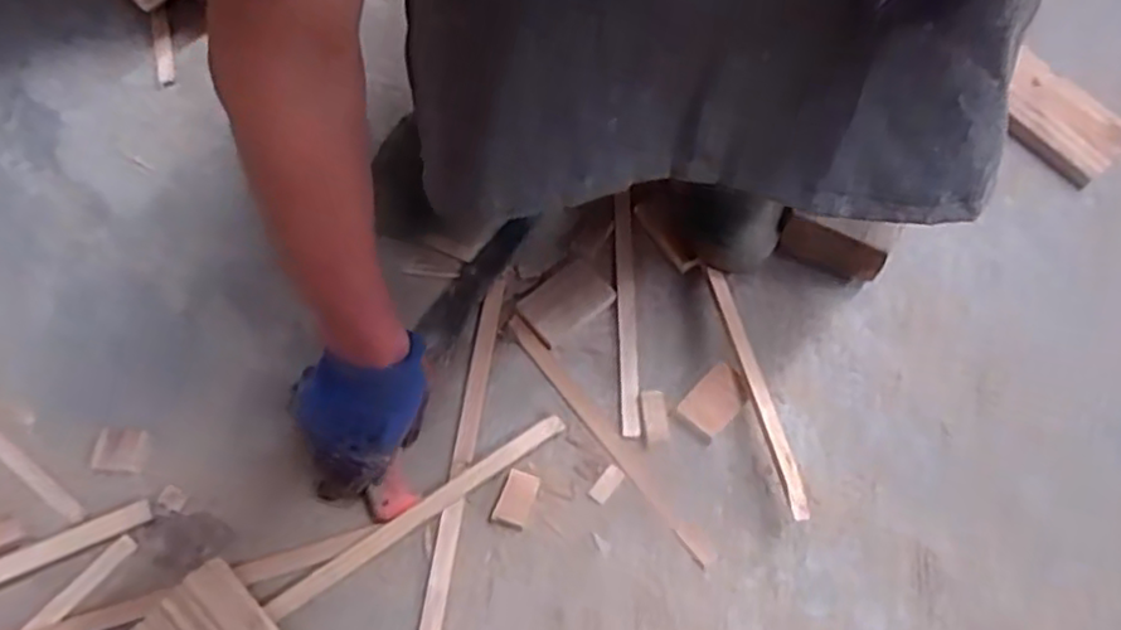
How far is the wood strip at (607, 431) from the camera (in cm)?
69.7
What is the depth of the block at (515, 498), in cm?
66.2
